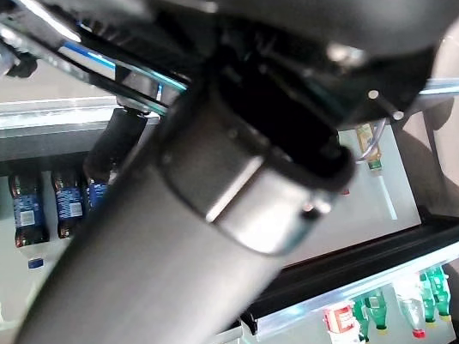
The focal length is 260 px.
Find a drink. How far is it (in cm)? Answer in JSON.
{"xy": [32, 232], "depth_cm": 58.0}
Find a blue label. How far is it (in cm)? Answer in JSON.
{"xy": [28, 208], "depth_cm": 58.8}
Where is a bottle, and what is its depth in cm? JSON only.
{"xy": [66, 180], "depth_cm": 61.9}
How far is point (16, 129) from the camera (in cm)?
42.8
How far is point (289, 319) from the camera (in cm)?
46.2
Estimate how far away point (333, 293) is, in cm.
49.0
